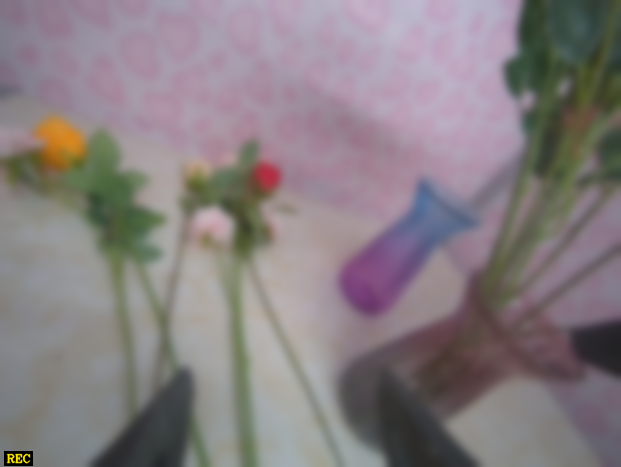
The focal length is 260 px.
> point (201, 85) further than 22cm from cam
yes
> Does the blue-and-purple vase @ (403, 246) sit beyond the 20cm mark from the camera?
yes
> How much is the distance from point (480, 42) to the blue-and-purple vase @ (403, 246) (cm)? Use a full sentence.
Measured in 3D, the distance from point (480, 42) to the blue-and-purple vase @ (403, 246) is 48.4cm.
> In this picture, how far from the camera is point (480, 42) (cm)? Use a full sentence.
The camera's distance to point (480, 42) comes out to 59.6cm.
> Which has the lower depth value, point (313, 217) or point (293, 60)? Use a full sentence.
Depth-wise, of point (313, 217) and point (293, 60), the nearer is point (293, 60).
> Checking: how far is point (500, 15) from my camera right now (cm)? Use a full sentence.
The camera is separated from point (500, 15) by 57.3cm.
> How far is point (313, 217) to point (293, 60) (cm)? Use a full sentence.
The vector from point (313, 217) to point (293, 60) has a length of 30.8cm.
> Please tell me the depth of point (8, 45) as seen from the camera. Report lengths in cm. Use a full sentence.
The camera is separated from point (8, 45) by 38.9cm.
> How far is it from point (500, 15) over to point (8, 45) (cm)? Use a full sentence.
The direct distance between point (500, 15) and point (8, 45) works out to 91.9cm.
